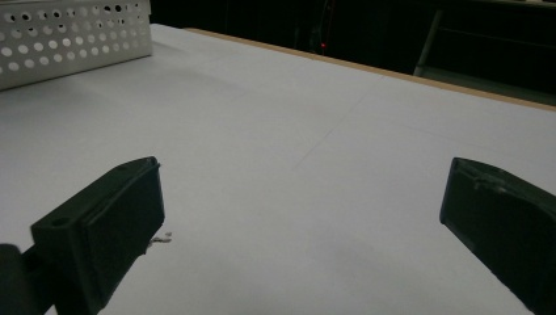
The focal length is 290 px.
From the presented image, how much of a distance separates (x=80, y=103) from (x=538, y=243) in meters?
0.363

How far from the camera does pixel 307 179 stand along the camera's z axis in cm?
21.8

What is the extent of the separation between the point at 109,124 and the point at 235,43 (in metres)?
0.328

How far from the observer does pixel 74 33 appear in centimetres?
34.5

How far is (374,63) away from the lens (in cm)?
164.4

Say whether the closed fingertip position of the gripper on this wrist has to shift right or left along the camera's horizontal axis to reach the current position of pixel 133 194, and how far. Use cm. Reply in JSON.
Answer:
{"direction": "left", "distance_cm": 4.6}

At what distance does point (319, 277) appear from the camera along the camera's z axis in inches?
5.98

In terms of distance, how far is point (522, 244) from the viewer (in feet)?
0.211

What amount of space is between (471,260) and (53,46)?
458 millimetres

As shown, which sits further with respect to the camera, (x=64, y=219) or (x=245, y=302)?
(x=245, y=302)

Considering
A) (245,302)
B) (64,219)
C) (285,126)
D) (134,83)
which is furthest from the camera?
(134,83)

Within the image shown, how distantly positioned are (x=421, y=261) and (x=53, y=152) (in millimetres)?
277

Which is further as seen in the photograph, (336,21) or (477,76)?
(336,21)

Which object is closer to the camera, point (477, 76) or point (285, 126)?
point (285, 126)

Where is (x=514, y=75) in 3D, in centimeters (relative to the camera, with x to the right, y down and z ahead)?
(110.9, -38.2, 132.2)

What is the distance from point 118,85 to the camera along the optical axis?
34.1 centimetres

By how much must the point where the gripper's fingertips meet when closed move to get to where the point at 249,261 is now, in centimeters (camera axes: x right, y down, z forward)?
(-2.4, 5.1, 4.5)

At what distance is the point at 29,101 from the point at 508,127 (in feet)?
1.693

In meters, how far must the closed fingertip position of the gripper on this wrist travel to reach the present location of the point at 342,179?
0.117

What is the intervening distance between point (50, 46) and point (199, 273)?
1.143 feet

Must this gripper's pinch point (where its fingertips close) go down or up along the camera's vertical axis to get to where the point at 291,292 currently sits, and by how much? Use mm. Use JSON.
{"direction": "down", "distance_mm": 62}

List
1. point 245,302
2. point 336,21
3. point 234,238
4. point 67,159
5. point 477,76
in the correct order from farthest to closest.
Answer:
1. point 336,21
2. point 477,76
3. point 67,159
4. point 234,238
5. point 245,302

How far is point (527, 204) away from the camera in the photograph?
6.3cm

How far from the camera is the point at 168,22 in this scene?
1.408 m

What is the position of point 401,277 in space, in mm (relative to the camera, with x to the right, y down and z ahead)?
(68, 66, 155)

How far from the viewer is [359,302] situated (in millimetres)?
142

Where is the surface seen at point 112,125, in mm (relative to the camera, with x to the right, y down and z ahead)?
(-155, -30, 266)
